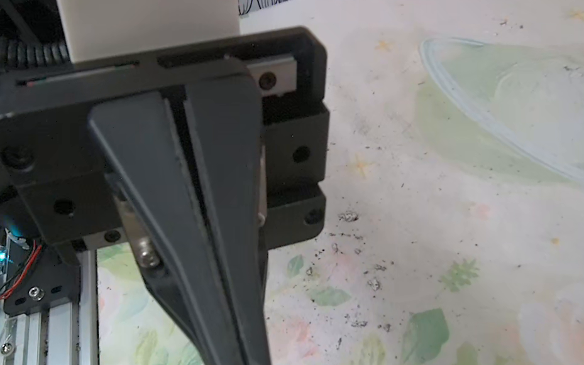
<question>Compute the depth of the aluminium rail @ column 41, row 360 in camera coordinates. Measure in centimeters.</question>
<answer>33.9 cm</answer>
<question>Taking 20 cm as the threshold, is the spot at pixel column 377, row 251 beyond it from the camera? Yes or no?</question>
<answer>Yes</answer>
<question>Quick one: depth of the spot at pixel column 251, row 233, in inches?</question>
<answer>3.9 in</answer>
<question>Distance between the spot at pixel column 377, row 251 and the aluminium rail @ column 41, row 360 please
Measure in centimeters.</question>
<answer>30.7 cm</answer>
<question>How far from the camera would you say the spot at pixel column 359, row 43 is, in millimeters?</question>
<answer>563 mm</answer>
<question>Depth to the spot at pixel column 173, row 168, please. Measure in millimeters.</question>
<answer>104 mm</answer>
